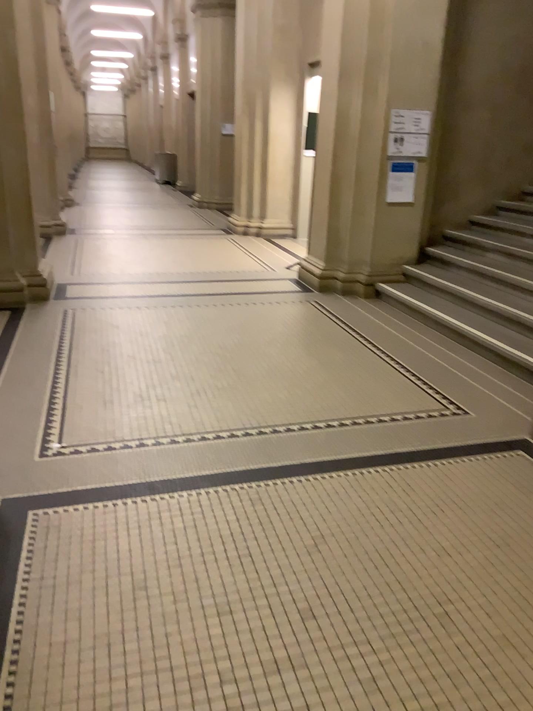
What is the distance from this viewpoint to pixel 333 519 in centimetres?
249

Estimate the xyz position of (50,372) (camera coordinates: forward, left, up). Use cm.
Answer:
(388, 142, -16)

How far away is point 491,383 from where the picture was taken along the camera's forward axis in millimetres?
3938

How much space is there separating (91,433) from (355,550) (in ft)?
5.09

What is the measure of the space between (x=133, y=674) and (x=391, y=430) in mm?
1975

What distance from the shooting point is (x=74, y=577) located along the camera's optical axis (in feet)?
6.90

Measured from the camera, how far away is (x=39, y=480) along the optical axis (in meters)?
2.70

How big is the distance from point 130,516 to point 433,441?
164 centimetres

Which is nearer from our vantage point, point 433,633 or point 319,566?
point 433,633

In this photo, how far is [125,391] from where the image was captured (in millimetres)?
3635

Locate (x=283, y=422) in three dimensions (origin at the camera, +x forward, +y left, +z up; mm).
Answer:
(3326, -100, -420)

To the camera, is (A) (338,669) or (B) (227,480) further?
(B) (227,480)

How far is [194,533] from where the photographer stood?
7.75 feet

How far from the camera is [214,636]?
1.87 m

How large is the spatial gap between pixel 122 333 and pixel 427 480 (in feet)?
9.02

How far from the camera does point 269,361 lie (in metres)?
4.23

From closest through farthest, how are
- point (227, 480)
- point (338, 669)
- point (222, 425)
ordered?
point (338, 669), point (227, 480), point (222, 425)

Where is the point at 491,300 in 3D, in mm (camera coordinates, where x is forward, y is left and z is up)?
(4938, -1894, 400)

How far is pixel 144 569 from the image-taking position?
2152mm

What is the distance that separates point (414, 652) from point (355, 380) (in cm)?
223

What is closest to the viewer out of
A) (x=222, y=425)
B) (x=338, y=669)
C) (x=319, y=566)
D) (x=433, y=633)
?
(x=338, y=669)

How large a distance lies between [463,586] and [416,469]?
82 centimetres
